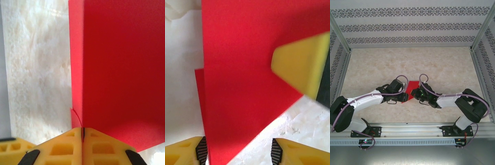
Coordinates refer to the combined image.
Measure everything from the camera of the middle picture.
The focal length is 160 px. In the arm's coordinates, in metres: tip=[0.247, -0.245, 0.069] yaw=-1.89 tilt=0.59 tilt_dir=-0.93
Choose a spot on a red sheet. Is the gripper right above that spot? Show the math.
Red sheet: pixel (245, 60)
Where the gripper would land: (222, 130)
Error right in the image ≈ 0.015 m
Error up in the image ≈ 0.054 m
Image right, in the arm's axes = (cos(yaw), sin(yaw)) = (cos(-1.89), sin(-1.89)) = (-0.314, -0.949)
Image up, in the arm's axes = (-sin(yaw), cos(yaw)) = (0.949, -0.314)
Move = error right * image right + error up * image up = 0.015 * (-0.314, -0.949) + 0.054 * (0.949, -0.314) = (0.047, -0.031) m
Goal = tip + move = (0.247, -0.245) + (0.047, -0.031) = (0.294, -0.276) m
Distance to move = sqrt(0.047^2 + (-0.031)^2) = 0.056 m
Lined up (within 0.02 m)? 0.056 >= 0.02, so no
